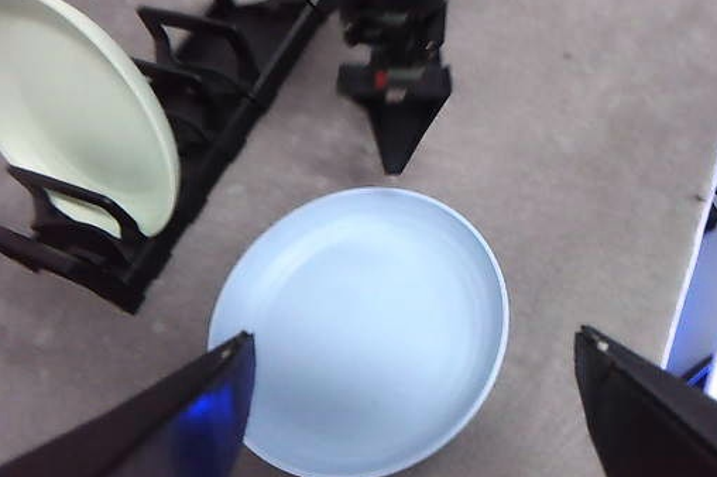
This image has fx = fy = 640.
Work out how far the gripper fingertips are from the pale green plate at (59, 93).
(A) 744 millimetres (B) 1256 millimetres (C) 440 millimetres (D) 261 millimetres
C
